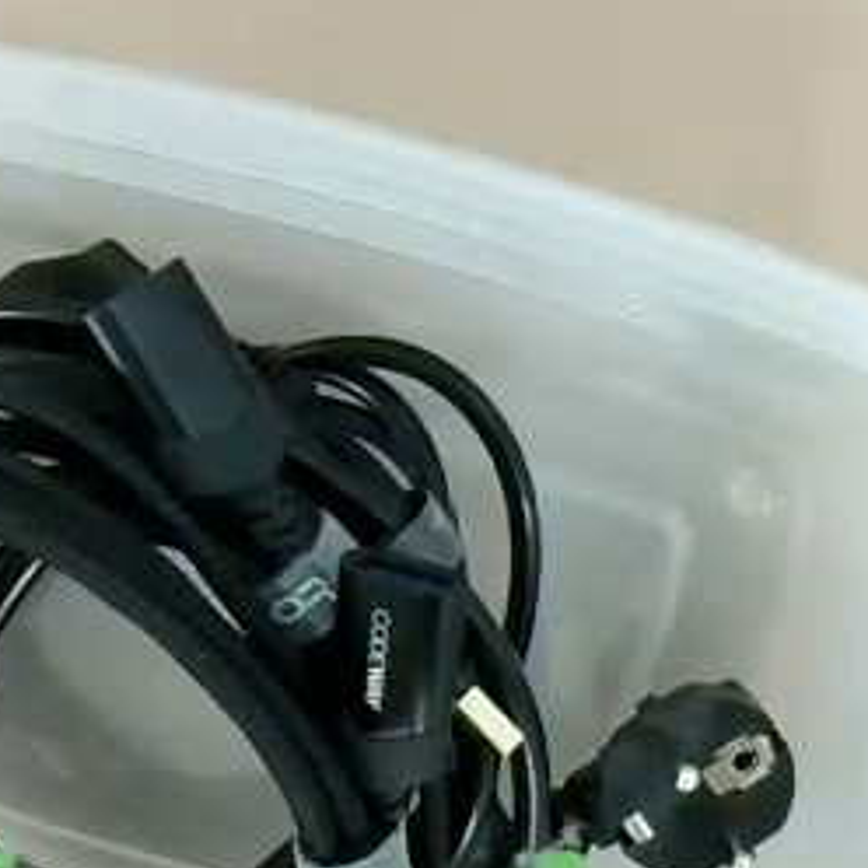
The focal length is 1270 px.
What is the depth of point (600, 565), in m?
0.26
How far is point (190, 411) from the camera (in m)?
0.17
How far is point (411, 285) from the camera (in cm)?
25.3
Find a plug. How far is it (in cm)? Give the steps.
Location: (691, 782)
Edge pixels: (631, 854), (761, 712)
Span in pixels = √((761 - 631)² + (854 - 712)²) = 193 px
Physical span ≈ 3.6 cm
Depth = focal length × physical span / span in pixels = 1270 × 3.6 / 193 = 23.7 cm
